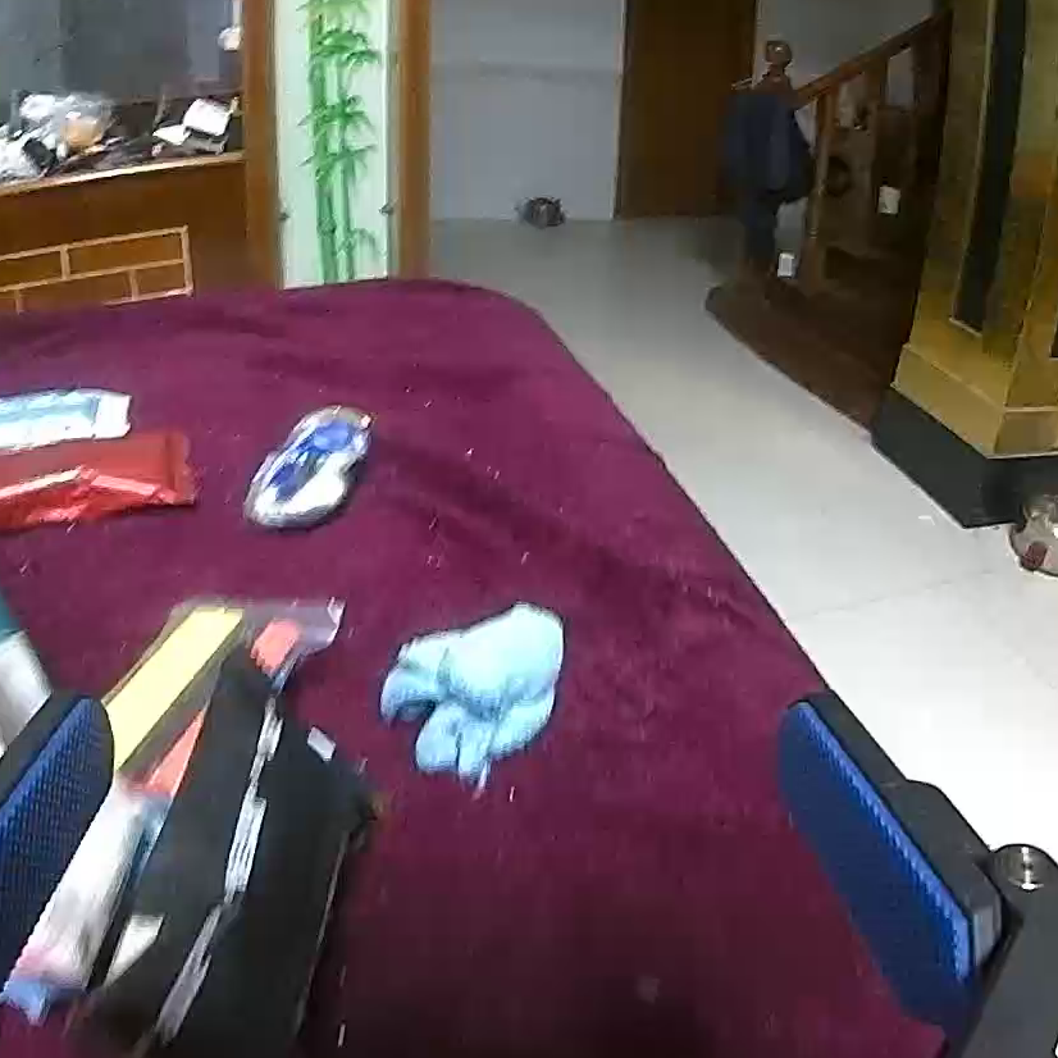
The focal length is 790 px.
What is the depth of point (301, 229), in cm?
136.5
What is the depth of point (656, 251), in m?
4.068
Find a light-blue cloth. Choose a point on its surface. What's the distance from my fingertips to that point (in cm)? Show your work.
Where the fingertips would meet: at (453, 681), depth ≈ 12.9 cm
Light-blue cloth: at (483, 687), depth ≈ 23.8 cm
Forward = object depth − fingertip depth = 23.8 − 12.9 = 10.9 cm
Right of the fingertips ≈ 1.0 cm
Down from the fingertips ≈ 3.3 cm
Distance = √(forward² + right² + down²) = √(10.9² + 1.0² + 3.3²) = 11.4 cm
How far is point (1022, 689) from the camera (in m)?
1.189
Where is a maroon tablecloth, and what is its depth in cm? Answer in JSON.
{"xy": [579, 498], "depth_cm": 40.5}
